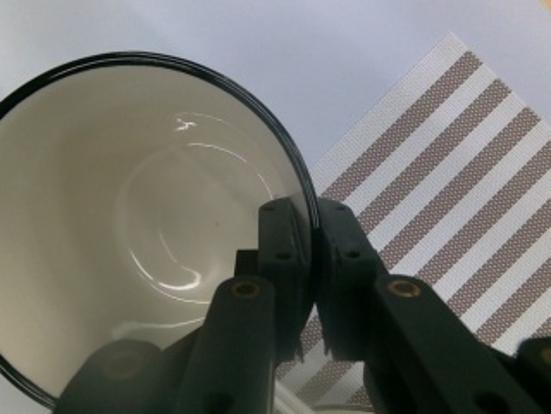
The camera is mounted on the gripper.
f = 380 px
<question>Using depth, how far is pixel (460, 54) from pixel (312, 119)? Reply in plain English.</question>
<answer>The direct distance between pixel (460, 54) and pixel (312, 119) works out to 3.7 inches.</answer>
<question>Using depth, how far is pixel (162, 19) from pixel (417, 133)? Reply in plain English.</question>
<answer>The direct distance between pixel (162, 19) and pixel (417, 133) works out to 6.3 inches.</answer>
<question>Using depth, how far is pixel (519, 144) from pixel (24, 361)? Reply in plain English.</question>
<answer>The direct distance between pixel (519, 144) and pixel (24, 361) works out to 9.6 inches.</answer>
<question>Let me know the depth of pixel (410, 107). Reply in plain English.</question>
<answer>Measured from the camera, pixel (410, 107) is 8.4 inches away.</answer>
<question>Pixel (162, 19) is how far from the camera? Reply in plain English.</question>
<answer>Pixel (162, 19) appears at a camera distance of 8.5 inches.</answer>
